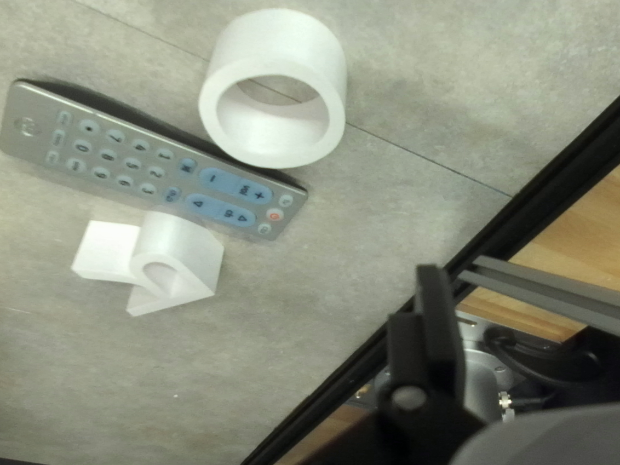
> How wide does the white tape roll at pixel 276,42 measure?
0.061 metres
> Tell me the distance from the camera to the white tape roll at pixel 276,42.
0.254 metres
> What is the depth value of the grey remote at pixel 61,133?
0.291 metres
